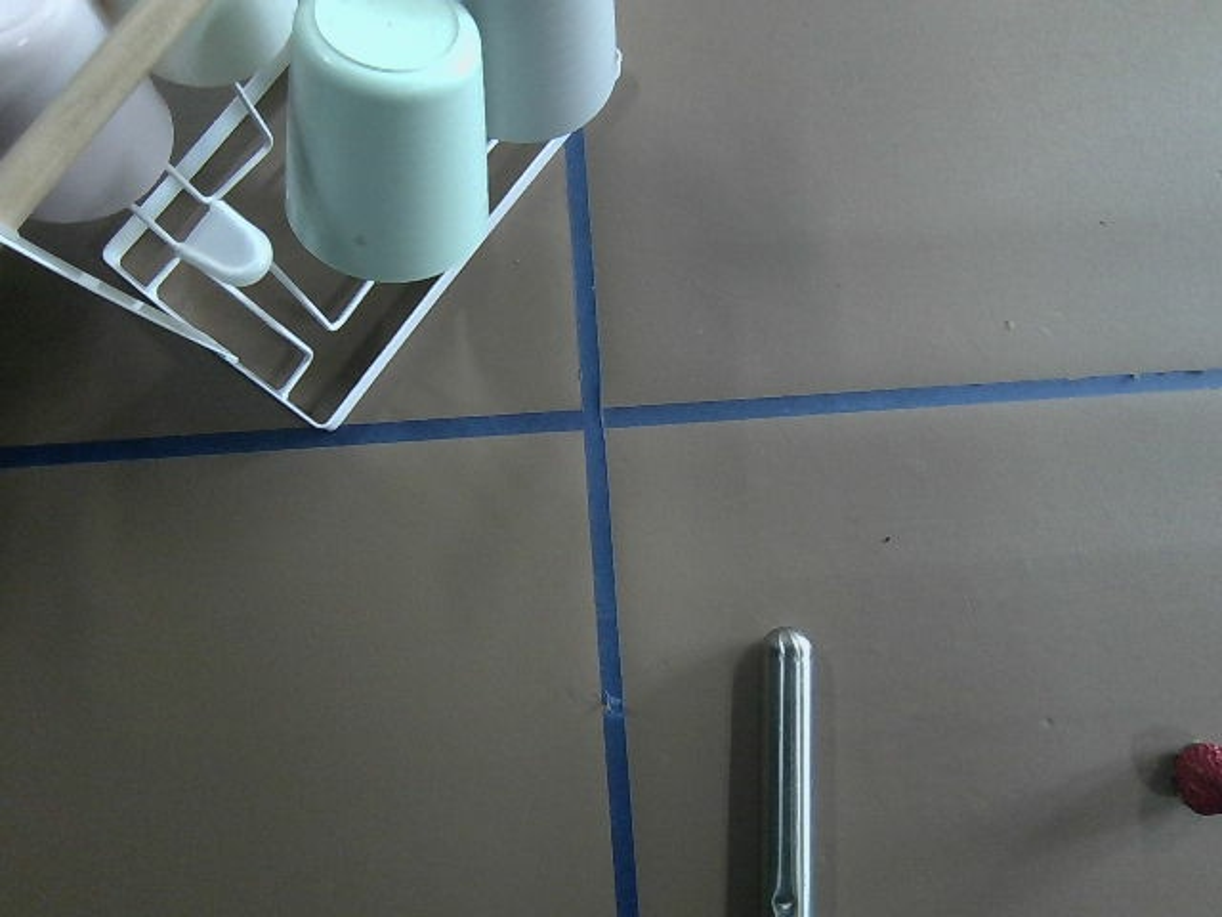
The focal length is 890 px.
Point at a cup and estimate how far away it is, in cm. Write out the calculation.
Location: (388, 134)
Edges: (287, 141), (485, 141)
Size in pixels = 485 - 287 = 198 px
Actual size ≈ 6.5 cm
Depth = focal length * actual size / size in pixels = 890 * 6.5 / 198 = 29.2 cm
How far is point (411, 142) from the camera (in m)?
0.281
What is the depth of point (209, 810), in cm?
39.8
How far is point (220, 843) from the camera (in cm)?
39.7
